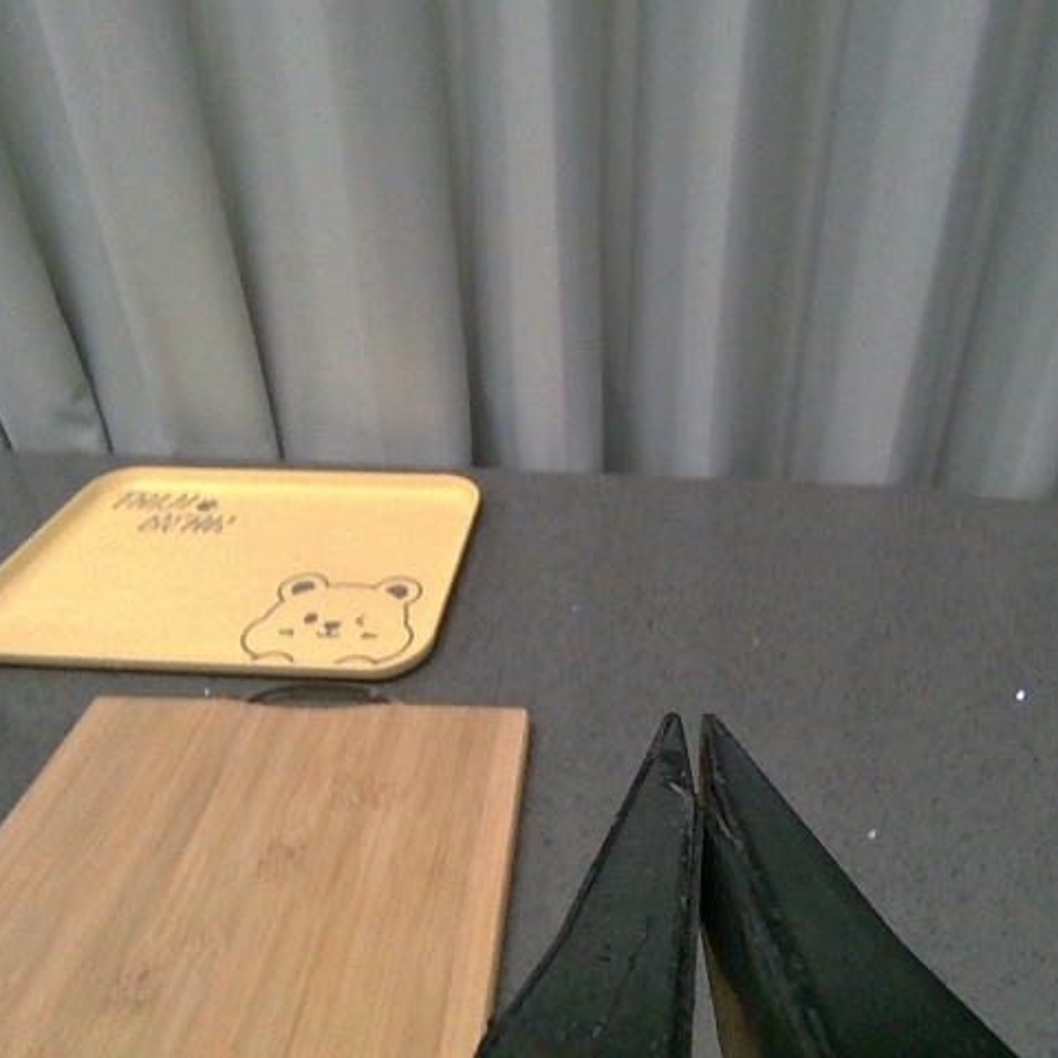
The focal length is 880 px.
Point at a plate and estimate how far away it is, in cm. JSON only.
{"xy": [168, 567], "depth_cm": 59.9}
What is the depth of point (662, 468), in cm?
72.9
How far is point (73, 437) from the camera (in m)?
0.726
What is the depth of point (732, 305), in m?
0.641
